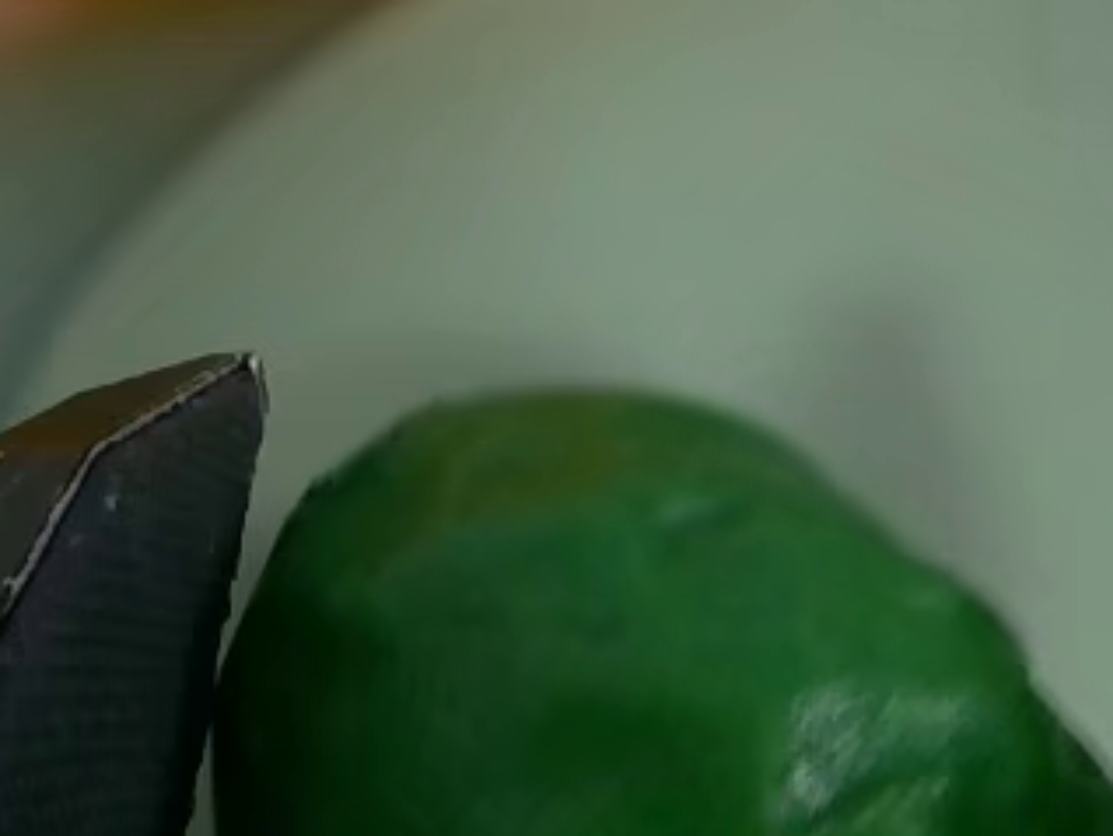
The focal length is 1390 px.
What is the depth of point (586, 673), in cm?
7.5
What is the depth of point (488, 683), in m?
0.075
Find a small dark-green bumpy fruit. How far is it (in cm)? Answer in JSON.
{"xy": [684, 802], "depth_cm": 7.1}
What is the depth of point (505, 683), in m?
0.075
